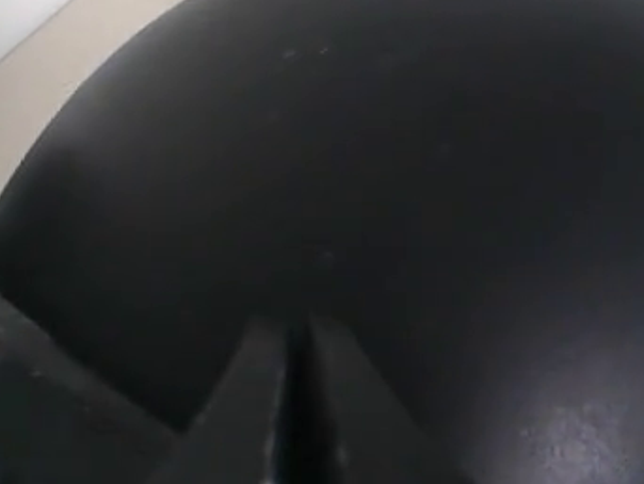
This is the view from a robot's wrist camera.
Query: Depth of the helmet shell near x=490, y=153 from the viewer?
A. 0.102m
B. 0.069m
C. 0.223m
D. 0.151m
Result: D.
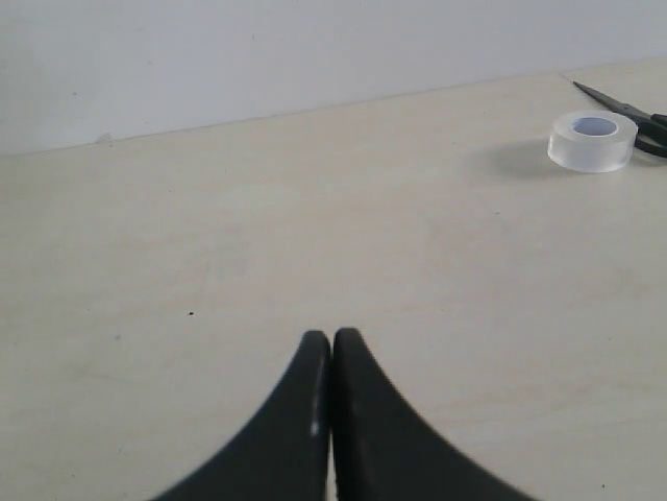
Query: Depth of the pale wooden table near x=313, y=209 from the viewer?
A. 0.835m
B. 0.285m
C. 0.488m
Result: C.
